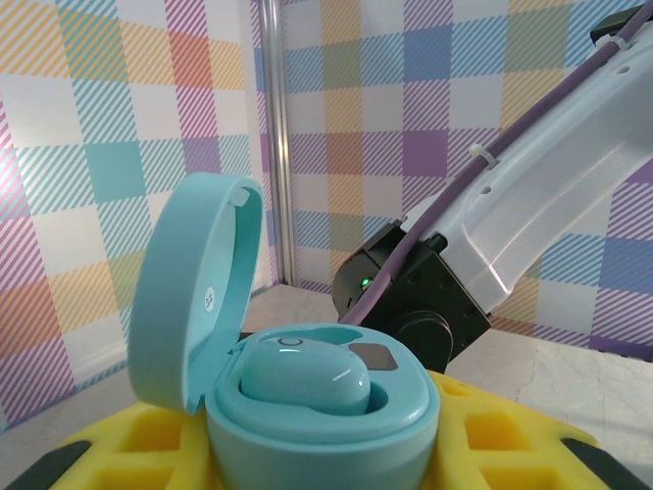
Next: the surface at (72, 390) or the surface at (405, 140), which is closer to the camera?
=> the surface at (72, 390)
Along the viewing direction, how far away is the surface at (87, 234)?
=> 59.2 cm
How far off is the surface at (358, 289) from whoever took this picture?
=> 22.2 cm
